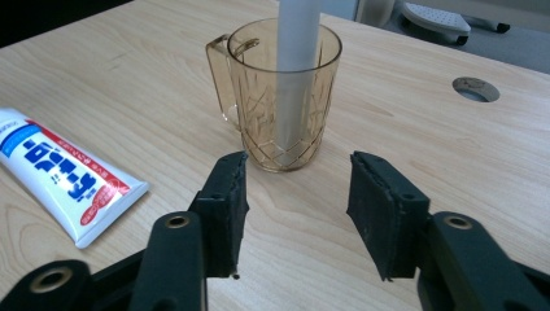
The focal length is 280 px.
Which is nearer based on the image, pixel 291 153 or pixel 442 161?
pixel 291 153

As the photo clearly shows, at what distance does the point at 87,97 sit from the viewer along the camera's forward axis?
313 millimetres

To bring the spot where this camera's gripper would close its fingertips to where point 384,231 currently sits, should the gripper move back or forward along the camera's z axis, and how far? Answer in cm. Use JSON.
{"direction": "back", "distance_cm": 3.4}

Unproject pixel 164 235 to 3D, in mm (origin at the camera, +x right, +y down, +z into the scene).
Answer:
(-25, 18, 63)

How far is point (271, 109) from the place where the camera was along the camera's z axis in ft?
0.63

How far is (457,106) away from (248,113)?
0.24 m

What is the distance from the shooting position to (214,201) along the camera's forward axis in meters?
0.07

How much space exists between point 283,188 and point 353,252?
7.2 centimetres

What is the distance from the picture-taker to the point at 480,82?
336 millimetres

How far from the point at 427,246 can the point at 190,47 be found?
0.39 m

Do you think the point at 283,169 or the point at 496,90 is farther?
the point at 496,90

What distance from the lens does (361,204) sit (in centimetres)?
9.4

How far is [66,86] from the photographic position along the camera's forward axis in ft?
1.07

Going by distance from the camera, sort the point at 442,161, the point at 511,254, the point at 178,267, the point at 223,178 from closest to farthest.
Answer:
the point at 178,267
the point at 223,178
the point at 511,254
the point at 442,161

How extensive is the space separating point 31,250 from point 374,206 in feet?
0.77

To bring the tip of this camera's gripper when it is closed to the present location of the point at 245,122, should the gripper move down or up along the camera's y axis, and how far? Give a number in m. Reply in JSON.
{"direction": "up", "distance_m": 0.032}

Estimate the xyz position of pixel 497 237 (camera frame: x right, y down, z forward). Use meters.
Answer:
(0.162, 0.060, 0.203)

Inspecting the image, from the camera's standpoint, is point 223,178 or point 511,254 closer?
point 223,178

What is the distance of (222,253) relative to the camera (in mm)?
76

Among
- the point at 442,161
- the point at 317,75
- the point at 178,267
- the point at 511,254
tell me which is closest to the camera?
the point at 178,267

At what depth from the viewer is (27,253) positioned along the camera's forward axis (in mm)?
194

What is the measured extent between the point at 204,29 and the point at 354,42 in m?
0.22

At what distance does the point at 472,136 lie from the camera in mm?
273

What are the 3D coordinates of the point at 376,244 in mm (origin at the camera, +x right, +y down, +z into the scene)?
(30, 26, 83)

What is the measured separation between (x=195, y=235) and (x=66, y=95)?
344 millimetres

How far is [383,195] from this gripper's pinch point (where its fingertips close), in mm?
41

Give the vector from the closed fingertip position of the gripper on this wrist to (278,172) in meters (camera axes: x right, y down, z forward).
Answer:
(-0.006, 0.009, 0.130)
